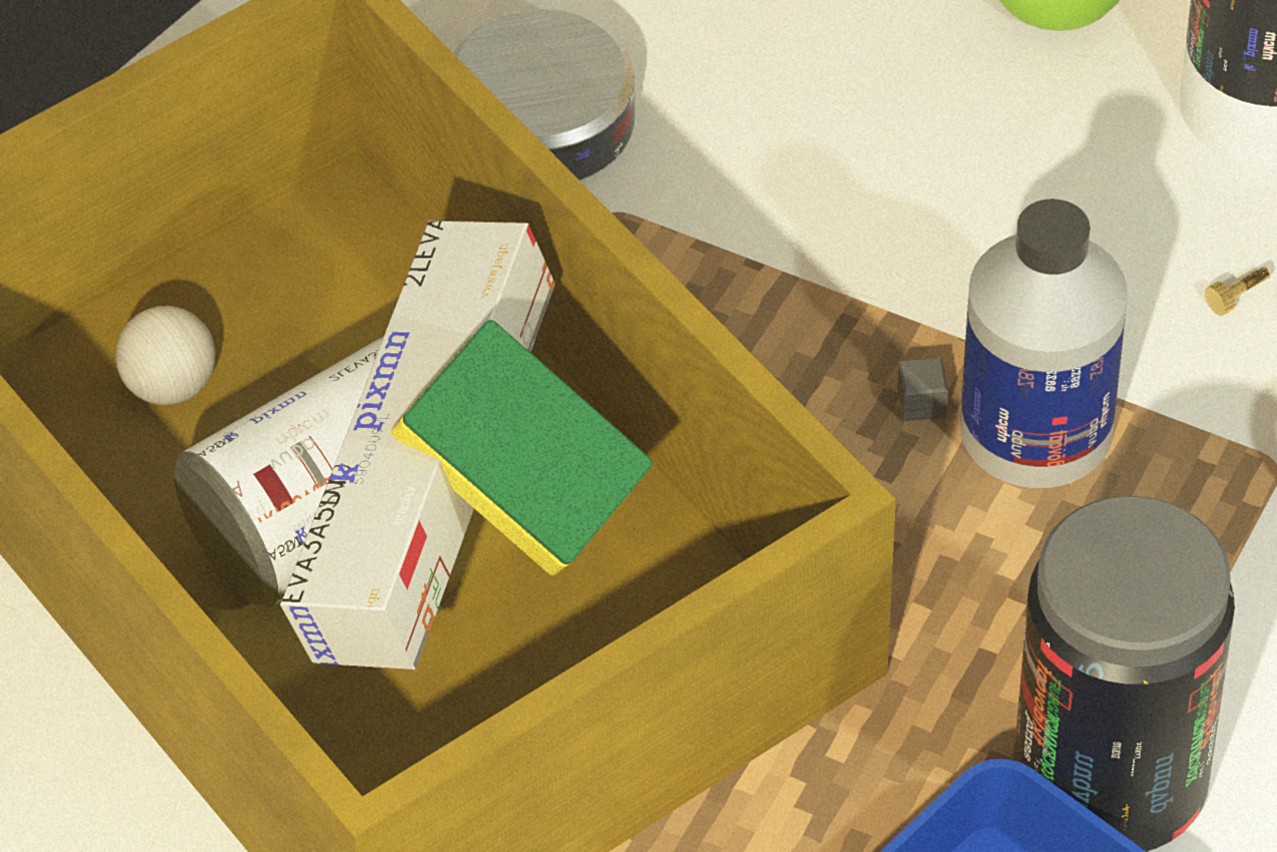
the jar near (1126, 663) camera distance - 1.77 m
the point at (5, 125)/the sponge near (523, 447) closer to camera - The sponge near (523, 447)
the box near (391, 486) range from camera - 1.85 m
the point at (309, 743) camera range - 1.77 m
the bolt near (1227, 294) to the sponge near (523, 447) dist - 0.36 m
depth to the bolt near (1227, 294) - 2.04 m
